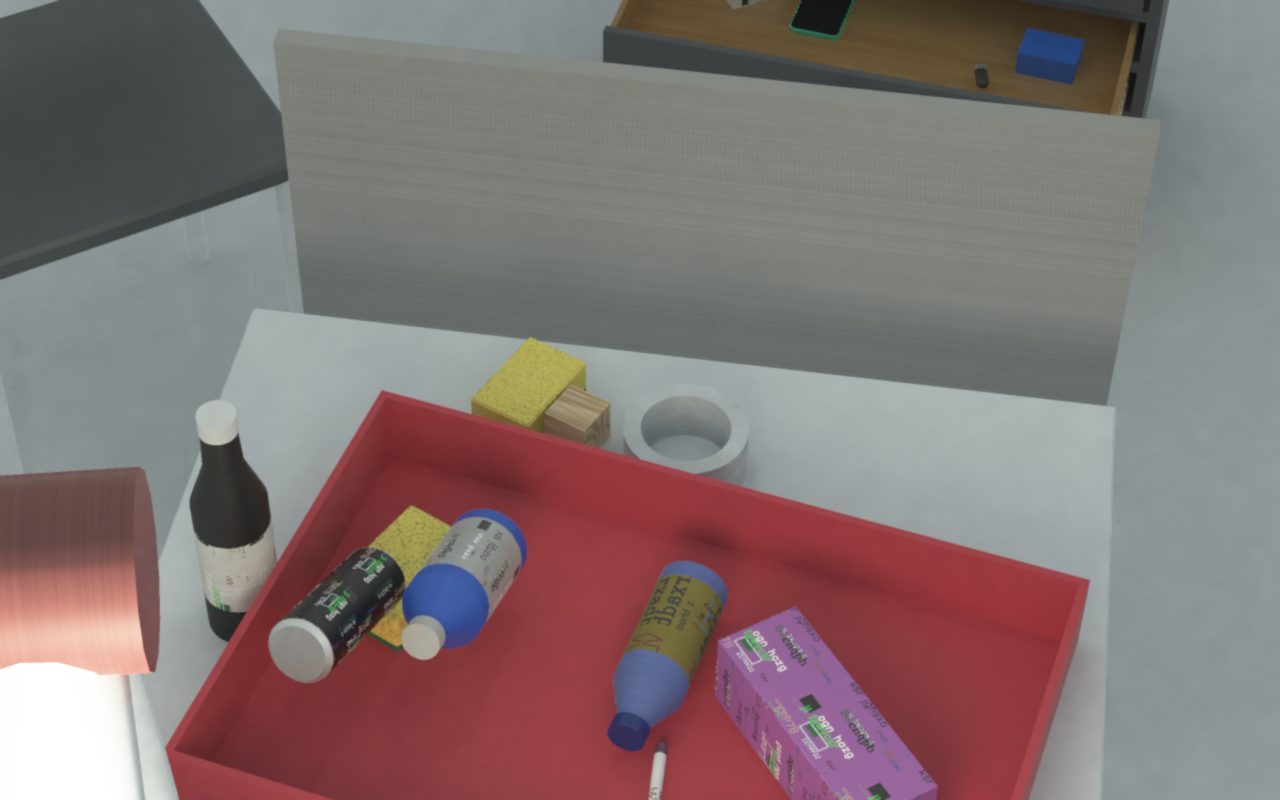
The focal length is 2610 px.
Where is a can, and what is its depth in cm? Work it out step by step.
Location: (337, 615)
Opposite edges: (313, 590), (361, 638)
Apparent size = sqrt((361 - 313)^2 + (638 - 590)^2) = 68 px
Actual size: about 5.1 cm
Distance from the camera = focal length * actual size / apparent size = 2610 * 5.1 / 68 = 195.7 cm
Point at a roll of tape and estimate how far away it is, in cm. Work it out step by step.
Location: (692, 419)
Opposite edges: (628, 410), (747, 442)
Apparent size = sqrt((747 - 628)^2 + (442 - 410)^2) = 123 px
Actual size: about 10.4 cm
Distance from the camera = focal length * actual size / apparent size = 2610 * 10.4 / 123 = 220.7 cm
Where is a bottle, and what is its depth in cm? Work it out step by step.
Location: (229, 521)
Opposite edges: (193, 525), (270, 512)
Apparent size = sqrt((270 - 193)^2 + (525 - 512)^2) = 78 px
Actual size: about 5.9 cm
Distance from the camera = focal length * actual size / apparent size = 2610 * 5.9 / 78 = 197.4 cm
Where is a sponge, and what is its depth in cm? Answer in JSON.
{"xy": [528, 385], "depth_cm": 222.5}
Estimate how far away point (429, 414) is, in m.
2.157
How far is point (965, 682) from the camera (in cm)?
204.9
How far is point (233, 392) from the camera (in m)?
2.269
